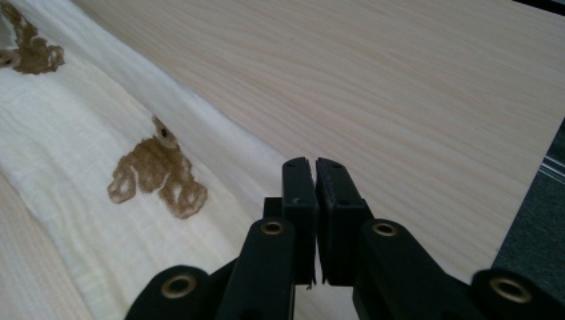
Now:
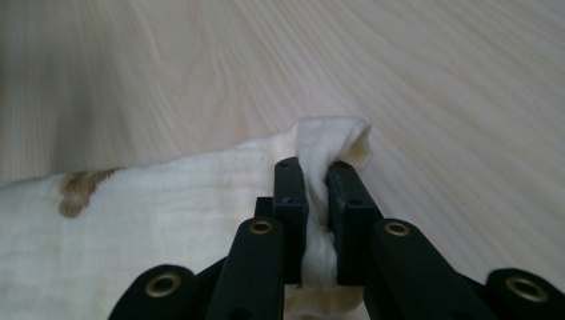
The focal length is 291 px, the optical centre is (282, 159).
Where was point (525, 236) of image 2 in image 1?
[286, 86]
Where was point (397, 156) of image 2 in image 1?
[220, 71]
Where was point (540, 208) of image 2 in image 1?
[292, 75]
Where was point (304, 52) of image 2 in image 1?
[158, 37]
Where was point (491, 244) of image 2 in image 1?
[270, 93]
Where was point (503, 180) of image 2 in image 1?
[275, 68]
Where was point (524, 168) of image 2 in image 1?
[285, 62]
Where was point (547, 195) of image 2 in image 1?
[295, 69]
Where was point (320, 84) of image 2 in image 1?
[171, 50]
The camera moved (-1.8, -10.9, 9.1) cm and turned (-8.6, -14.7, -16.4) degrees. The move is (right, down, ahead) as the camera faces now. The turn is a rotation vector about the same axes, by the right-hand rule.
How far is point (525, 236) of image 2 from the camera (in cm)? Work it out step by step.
Same point in image 1: (286, 86)
Lens distortion: small
Without the rotation = (286, 86) rotated by (8.6, 14.7, 16.4) degrees = (394, 49)
Disparity in y = 49 − 236 = -187 px
Pixels from centre = 49 − 159 = -110 px
Depth = (focal length × move down − pixels from centre × move ahead) / disparity = (291 × (-10.9) − (-110) × 9.1) / (-187) = (-3171.9 − (-1001)) / (-187) = -2170.9 / (-187) = 11.6 cm
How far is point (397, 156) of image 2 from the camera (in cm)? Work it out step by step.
Same point in image 1: (220, 71)
Lens distortion: small
Without the rotation = (220, 71) rotated by (8.6, 14.7, 16.4) degrees = (328, 18)
Disparity in y = 18 − 156 = -138 px
Pixels from centre = 18 − 159 = -141 px
Depth = (focal length × move down − pixels from centre × move ahead) / disparity = (291 × (-10.9) − (-141) × 9.1) / (-138) = (-3171.9 − (-1283.1)) / (-138) = -1888.8 / (-138) = 13.7 cm
